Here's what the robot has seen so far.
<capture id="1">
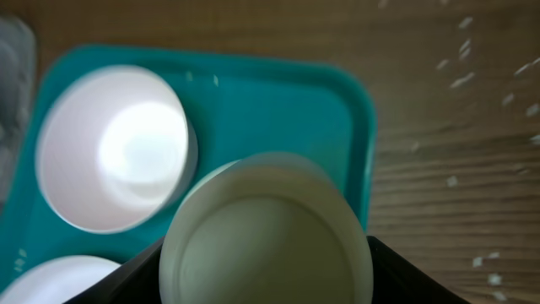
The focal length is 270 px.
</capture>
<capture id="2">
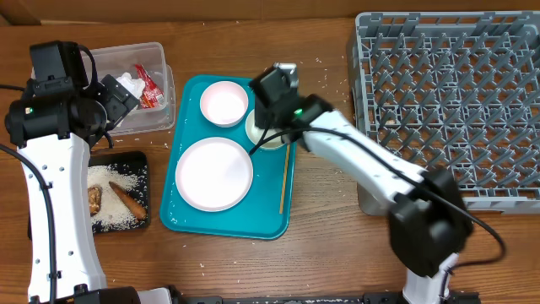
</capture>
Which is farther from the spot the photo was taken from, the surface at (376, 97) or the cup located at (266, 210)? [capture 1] The surface at (376, 97).
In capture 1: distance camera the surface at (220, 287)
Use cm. 6.5 centimeters.
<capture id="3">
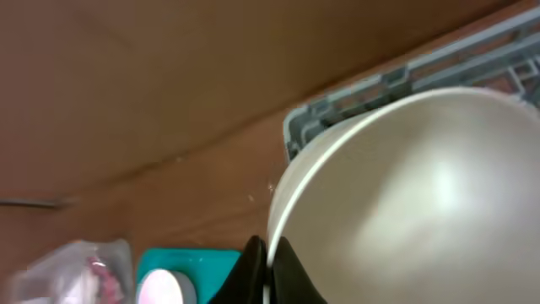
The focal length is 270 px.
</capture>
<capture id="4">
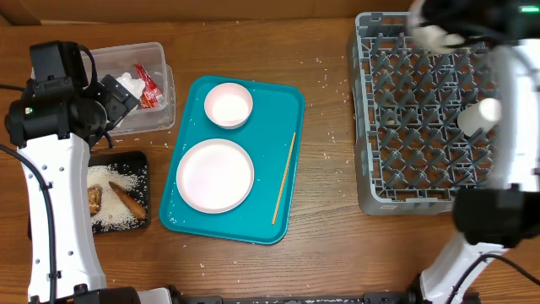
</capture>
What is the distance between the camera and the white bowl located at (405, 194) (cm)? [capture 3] 13.1 centimeters.
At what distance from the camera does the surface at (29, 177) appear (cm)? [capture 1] 25.1 centimeters.
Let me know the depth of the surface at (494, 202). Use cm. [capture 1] 19.7 centimeters.
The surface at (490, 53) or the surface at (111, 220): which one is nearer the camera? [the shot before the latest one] The surface at (490, 53).
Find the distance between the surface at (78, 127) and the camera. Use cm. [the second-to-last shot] 43.6 centimeters.
